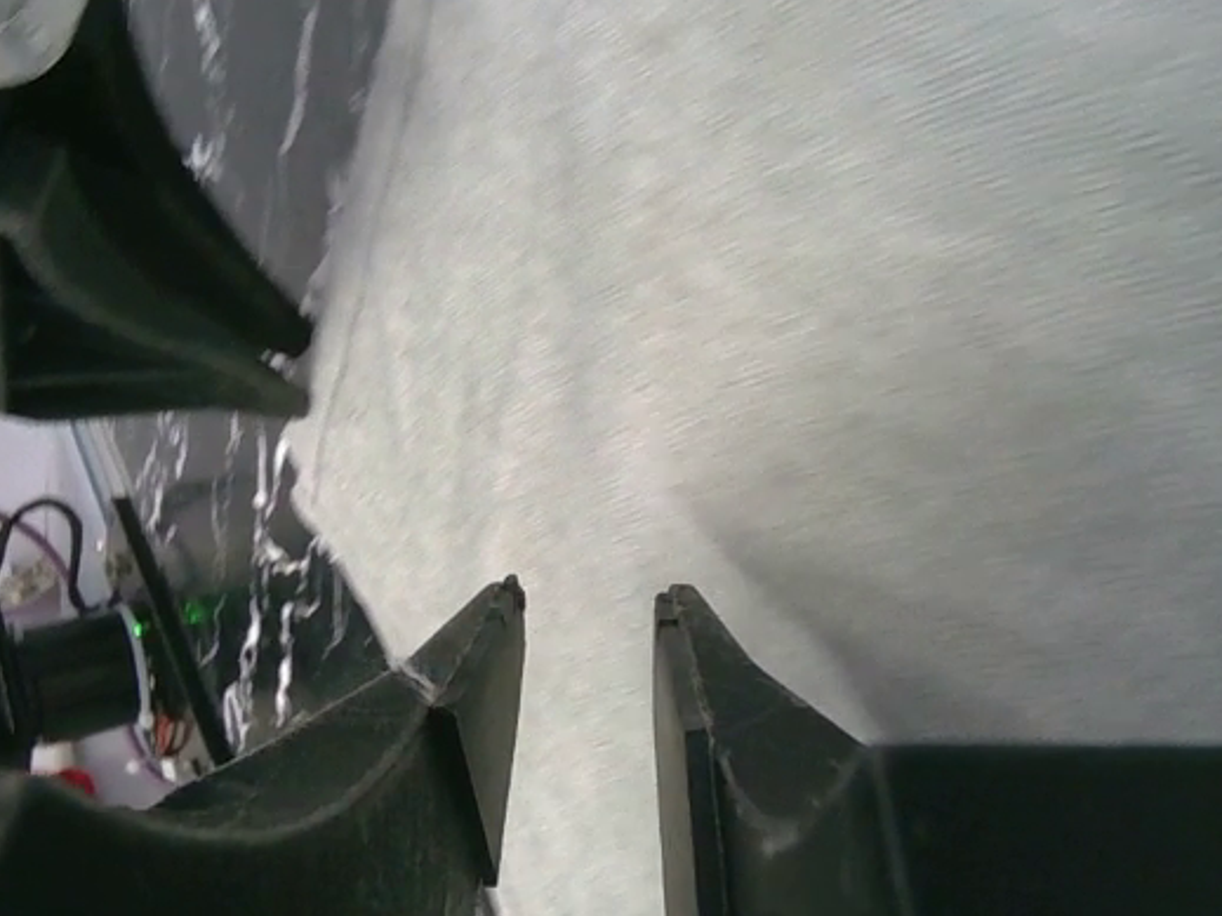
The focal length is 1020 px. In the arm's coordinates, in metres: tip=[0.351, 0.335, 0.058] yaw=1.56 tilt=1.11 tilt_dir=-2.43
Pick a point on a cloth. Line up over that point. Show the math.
Cloth: pixel (973, 279)
Spot straight below the gripper: (766, 568)
Error right in the picture: about 0.039 m
Error up in the picture: about 0.046 m
Picture right, in the arm's axes = (cos(yaw), sin(yaw)) = (cos(1.56), sin(1.56)) = (0.011, 1.000)
Picture up, in the arm's axes = (-sin(yaw), cos(yaw)) = (-1.000, 0.011)
Move = error right * picture right + error up * picture up = 0.039 * (0.011, 1.000) + 0.046 * (-1.000, 0.011) = (-0.046, 0.040) m
Goal = tip + move = (0.351, 0.335) + (-0.046, 0.040) = (0.305, 0.375) m
Distance to move = sqrt((-0.046)^2 + 0.040^2) = 0.061 m
Lined up before the move (within 0.02 m)? 0.061 >= 0.02, so no
